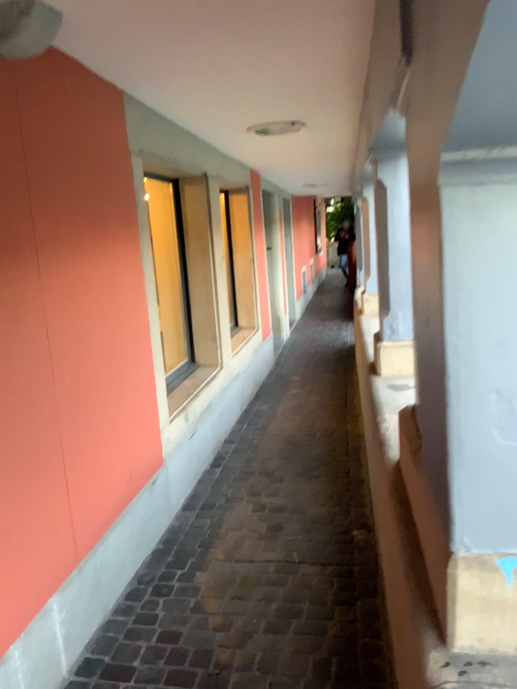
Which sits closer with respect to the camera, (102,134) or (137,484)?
(102,134)

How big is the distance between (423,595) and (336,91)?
2.21 metres

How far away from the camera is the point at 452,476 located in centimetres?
100

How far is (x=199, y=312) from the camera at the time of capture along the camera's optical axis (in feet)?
13.7

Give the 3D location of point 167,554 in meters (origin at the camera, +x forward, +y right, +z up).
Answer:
(2.68, -0.42, -1.02)

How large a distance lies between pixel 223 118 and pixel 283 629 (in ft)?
8.29

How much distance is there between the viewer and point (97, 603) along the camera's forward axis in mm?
2199

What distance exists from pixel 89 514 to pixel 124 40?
1.68 meters

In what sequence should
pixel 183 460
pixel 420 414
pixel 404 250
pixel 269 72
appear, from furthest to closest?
pixel 183 460, pixel 404 250, pixel 269 72, pixel 420 414

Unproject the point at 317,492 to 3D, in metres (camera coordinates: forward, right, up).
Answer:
(3.26, 0.34, -0.89)

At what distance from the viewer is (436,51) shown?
0.71m

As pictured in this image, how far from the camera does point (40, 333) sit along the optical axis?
6.07 ft

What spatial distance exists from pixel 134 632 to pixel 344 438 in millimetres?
2212

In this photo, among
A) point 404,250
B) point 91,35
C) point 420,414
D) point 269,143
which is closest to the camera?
point 420,414

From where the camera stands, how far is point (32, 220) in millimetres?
1819

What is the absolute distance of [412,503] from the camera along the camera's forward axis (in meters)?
1.54

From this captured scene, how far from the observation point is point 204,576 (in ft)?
8.18

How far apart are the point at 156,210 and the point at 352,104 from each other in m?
1.35

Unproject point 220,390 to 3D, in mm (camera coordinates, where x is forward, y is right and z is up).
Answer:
(4254, -272, -398)

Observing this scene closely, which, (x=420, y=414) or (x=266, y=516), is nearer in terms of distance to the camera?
(x=420, y=414)

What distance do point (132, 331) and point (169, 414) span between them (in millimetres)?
868

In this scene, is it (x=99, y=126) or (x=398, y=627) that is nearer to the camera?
(x=398, y=627)

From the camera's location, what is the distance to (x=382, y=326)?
9.78 feet
